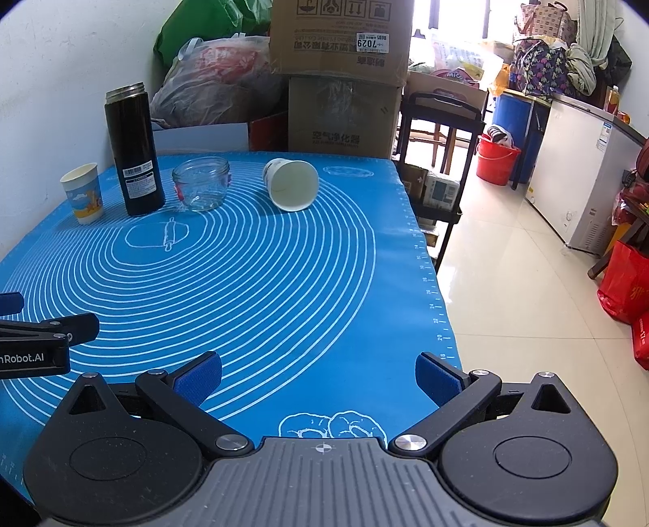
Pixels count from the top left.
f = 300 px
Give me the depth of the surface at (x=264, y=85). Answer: The distance from the camera to the surface at (x=264, y=85) is 61.3cm.
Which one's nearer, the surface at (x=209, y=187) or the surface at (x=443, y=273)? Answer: Between the surface at (x=209, y=187) and the surface at (x=443, y=273), the one that comes first in depth is the surface at (x=209, y=187).
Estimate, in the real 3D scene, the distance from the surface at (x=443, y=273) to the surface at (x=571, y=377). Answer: Going straight from the surface at (x=443, y=273) to the surface at (x=571, y=377) covers 61.6cm.
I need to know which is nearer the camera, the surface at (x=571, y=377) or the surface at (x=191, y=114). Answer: Looking at the surface at (x=571, y=377) and the surface at (x=191, y=114), what sits nearer the lens is the surface at (x=191, y=114).
